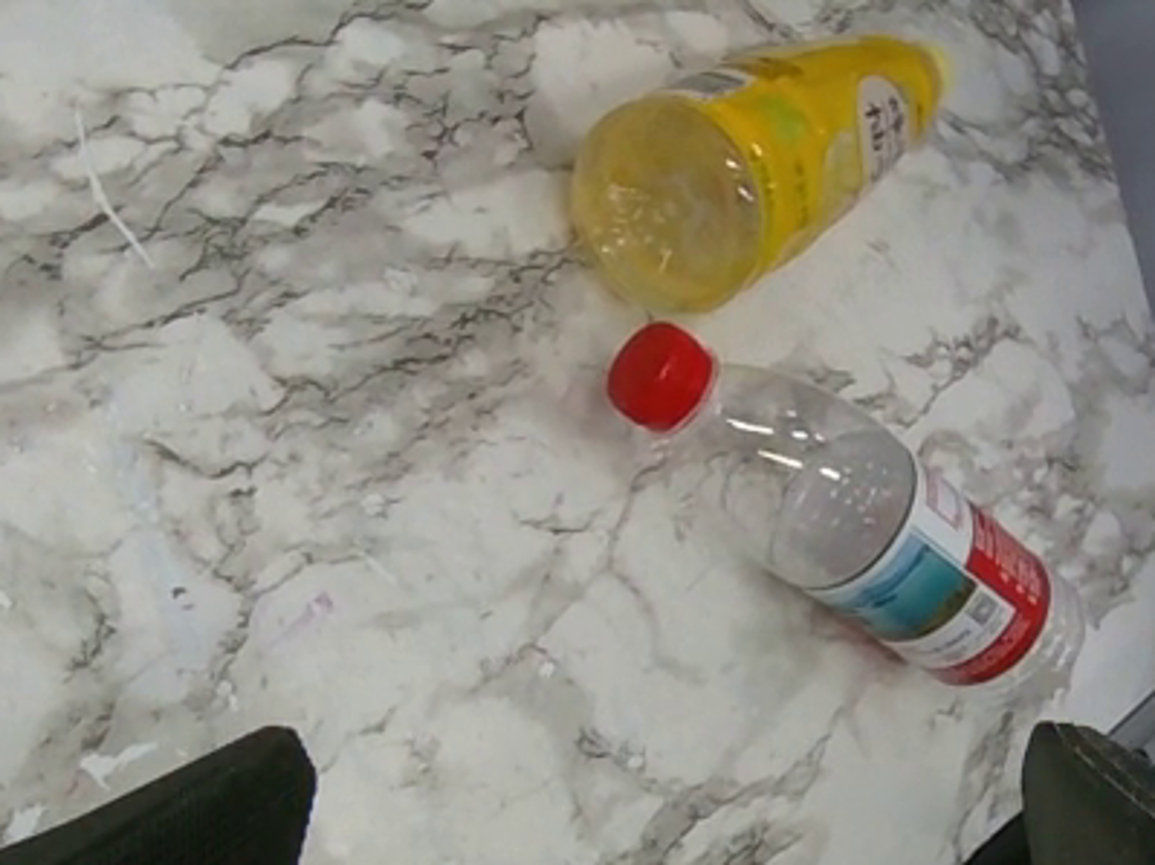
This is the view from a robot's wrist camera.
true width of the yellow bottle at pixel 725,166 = 61 millimetres.
